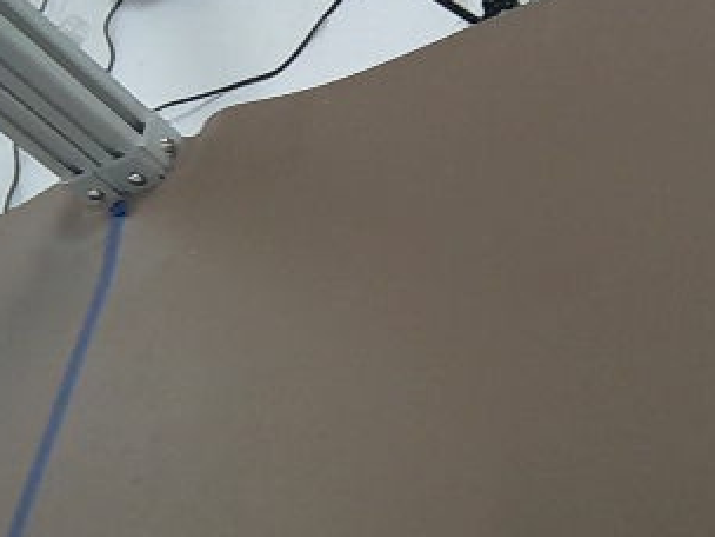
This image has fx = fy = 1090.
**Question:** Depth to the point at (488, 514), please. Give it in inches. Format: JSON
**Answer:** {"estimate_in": 13.7}

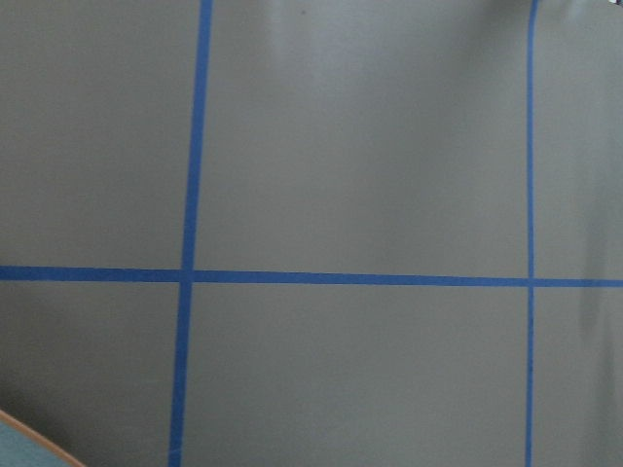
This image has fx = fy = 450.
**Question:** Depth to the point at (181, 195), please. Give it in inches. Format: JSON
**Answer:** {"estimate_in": 14.4}

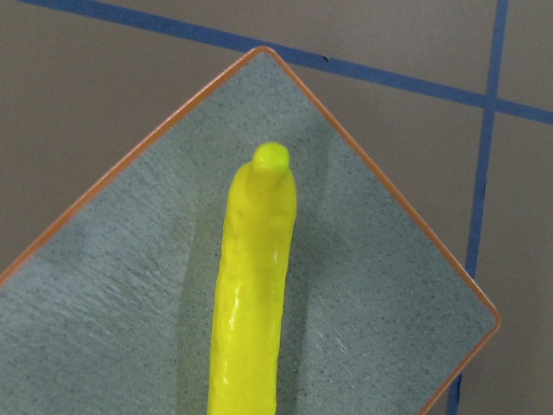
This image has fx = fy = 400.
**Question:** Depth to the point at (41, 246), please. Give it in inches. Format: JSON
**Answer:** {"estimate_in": 7.0}

